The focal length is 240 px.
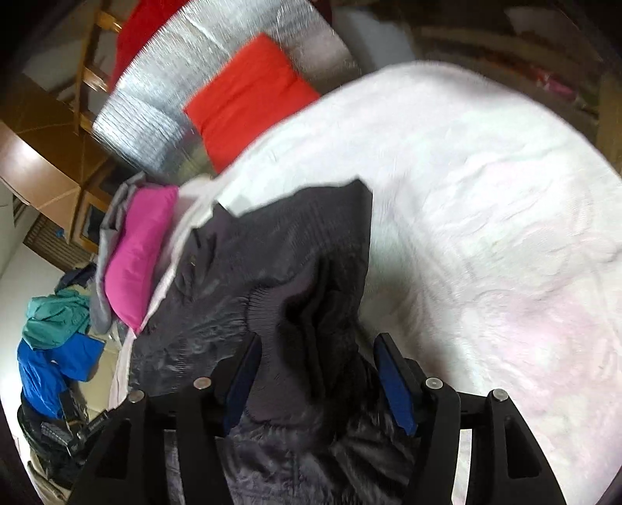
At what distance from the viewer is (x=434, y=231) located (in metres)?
0.17

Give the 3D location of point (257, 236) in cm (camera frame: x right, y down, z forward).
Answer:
(-6.7, -4.3, 26.8)

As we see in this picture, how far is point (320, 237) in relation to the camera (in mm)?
179

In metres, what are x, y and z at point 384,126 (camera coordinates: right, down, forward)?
(0.094, -0.200, 0.270)

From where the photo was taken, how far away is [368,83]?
380 millimetres

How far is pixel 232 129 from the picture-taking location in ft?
1.91

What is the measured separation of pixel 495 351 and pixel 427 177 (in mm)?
165

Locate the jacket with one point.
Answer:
(295,264)

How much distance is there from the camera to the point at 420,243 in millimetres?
177

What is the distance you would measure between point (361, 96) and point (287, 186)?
25.1 cm

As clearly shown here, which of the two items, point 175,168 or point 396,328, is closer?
point 396,328

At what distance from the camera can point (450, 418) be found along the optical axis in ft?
0.18

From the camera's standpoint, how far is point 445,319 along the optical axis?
142 mm

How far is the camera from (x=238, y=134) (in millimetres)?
580

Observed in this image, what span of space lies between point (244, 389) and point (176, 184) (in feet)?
3.69

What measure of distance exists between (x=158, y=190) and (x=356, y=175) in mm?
501

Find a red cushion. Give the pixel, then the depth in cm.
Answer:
(248,97), 54.1 cm

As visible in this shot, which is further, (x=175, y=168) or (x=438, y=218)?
(x=175, y=168)

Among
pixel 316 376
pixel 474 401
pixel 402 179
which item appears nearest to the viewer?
pixel 474 401
